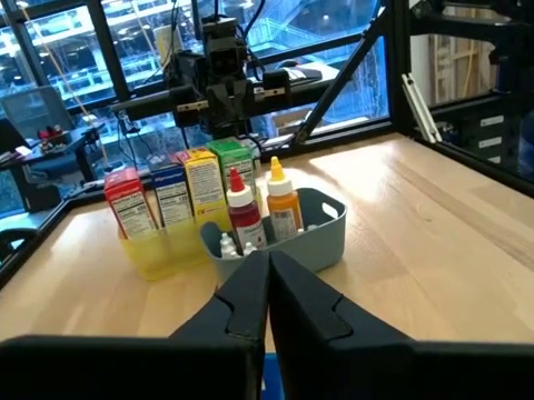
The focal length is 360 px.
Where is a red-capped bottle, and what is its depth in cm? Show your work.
Location: (244, 211)
Opposite edges: (229, 213), (257, 204)
Size in the image = √((257 − 229)² + (213 − 204)²) = 29 px
Physical size ≈ 3.1 cm
Depth = focal length × physical size ÷ size in the image = 360 × 3.1 ÷ 29 = 38.5 cm
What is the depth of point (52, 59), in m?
3.345
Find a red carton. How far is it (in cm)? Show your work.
Location: (125, 196)
Opposite edges: (112, 210), (145, 197)
Size in the image = √((145 − 112)² + (210 − 197)²) = 35 px
Physical size ≈ 4.2 cm
Depth = focal length × physical size ÷ size in the image = 360 × 4.2 ÷ 35 = 43.2 cm
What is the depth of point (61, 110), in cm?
303.8
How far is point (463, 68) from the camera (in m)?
3.232
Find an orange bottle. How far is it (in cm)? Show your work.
Location: (284, 201)
Opposite edges: (267, 200), (297, 195)
Size in the image = √((297 − 267)² + (200 − 195)²) = 30 px
Physical size ≈ 3.4 cm
Depth = focal length × physical size ÷ size in the image = 360 × 3.4 ÷ 30 = 40.8 cm
